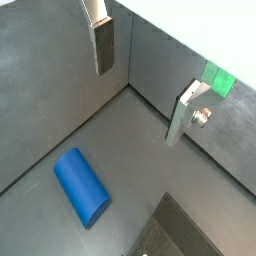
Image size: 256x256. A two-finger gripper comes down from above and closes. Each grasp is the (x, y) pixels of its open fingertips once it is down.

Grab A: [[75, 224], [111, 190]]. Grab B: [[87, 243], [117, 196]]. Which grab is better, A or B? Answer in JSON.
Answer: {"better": "A", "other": "slips"}

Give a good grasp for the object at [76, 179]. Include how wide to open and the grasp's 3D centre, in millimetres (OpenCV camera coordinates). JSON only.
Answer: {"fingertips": [[64, 206], [98, 170]], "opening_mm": 75, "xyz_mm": [-77, 79, 281]}

